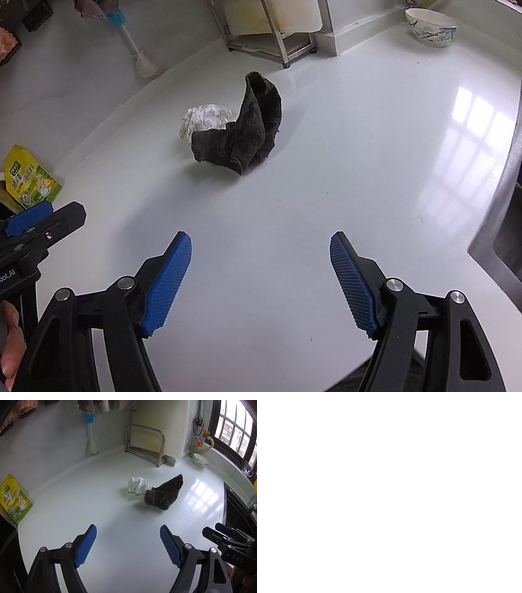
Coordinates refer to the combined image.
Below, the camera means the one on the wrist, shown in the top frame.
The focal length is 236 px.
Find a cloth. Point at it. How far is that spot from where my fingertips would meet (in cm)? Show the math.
Where the fingertips would meet: pixel (262, 246), depth ≈ 12.9 cm
Cloth: pixel (248, 134), depth ≈ 24.0 cm
Ahead = object depth - fingertip depth = 24.0 - 12.9 = 11.1 cm
Right of the fingertips ≈ -1.4 cm
Down from the fingertips ≈ -8.4 cm
Distance = √(ahead² + right² + down²) = √(11.1² + (-1.4)² + (-8.4)²) = 14.0 cm
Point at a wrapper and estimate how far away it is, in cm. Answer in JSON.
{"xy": [206, 119], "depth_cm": 28.6}
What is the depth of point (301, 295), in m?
0.176
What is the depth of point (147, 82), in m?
0.456
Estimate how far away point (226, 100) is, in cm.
37.3
